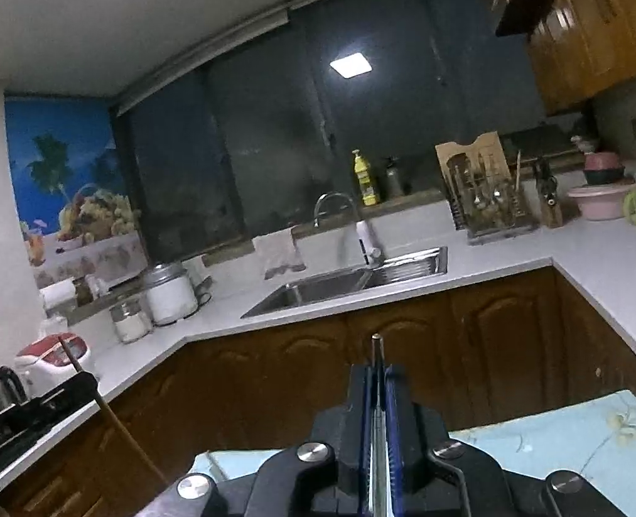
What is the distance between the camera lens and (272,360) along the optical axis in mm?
1432

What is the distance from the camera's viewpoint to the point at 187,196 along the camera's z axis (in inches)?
88.83

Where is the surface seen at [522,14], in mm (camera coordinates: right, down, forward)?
(747, -971, 1126)

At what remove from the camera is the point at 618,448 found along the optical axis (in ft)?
1.105

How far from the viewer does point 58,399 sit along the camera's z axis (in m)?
0.182

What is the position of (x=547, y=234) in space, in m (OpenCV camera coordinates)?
(0.866, -0.102, 1.286)

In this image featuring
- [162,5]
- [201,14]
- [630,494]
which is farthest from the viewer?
[201,14]

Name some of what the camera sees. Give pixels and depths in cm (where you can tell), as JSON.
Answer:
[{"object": "sink", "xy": [352, 276]}, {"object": "metal chopstick", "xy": [378, 472]}, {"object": "dish rack", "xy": [491, 195], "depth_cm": 137.6}]

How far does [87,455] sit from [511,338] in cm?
143.2

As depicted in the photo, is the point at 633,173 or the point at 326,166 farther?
the point at 326,166

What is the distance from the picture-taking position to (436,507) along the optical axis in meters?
0.056

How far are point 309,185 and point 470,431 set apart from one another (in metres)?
1.628

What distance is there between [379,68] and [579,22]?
110.0cm

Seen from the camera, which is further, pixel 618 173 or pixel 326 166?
pixel 326 166

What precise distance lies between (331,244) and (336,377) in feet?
2.266

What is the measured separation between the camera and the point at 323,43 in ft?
6.002

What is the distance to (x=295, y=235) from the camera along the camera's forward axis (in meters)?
1.896

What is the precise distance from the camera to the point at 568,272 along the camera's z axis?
85.7 centimetres
